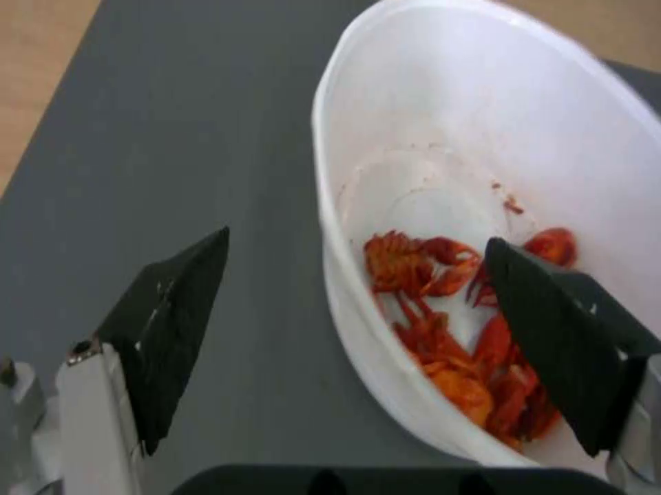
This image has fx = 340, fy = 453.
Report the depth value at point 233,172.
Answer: 25.2 centimetres
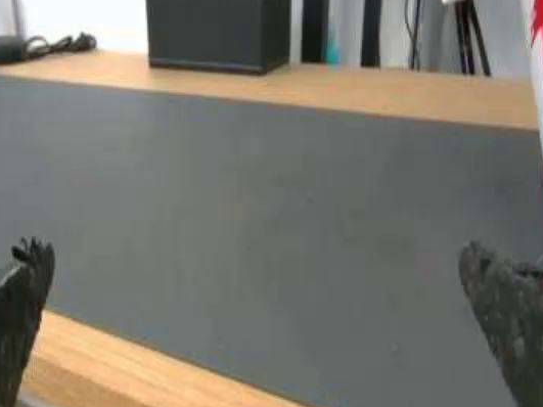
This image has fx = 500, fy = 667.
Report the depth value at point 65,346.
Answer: 26.1 centimetres
